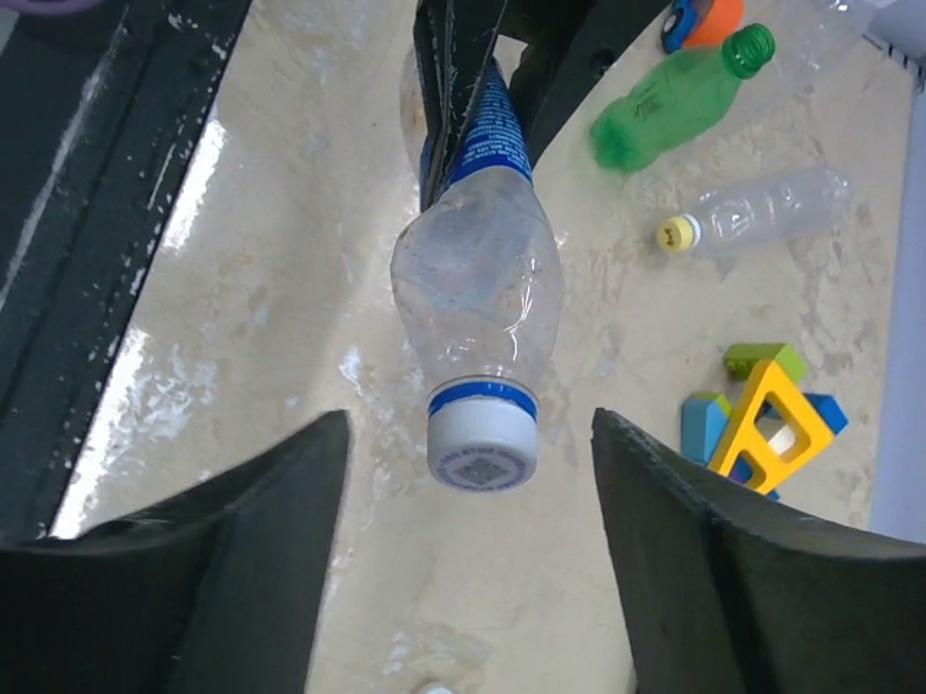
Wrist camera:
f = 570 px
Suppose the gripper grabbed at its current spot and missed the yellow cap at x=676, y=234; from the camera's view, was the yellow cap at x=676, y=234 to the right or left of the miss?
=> right
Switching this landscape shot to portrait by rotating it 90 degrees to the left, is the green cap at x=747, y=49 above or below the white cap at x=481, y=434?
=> above
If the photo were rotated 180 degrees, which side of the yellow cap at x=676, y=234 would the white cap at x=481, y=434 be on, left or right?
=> right
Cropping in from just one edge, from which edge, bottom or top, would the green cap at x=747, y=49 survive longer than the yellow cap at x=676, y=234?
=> bottom
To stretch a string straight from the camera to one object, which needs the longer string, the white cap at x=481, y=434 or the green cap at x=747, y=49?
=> the green cap
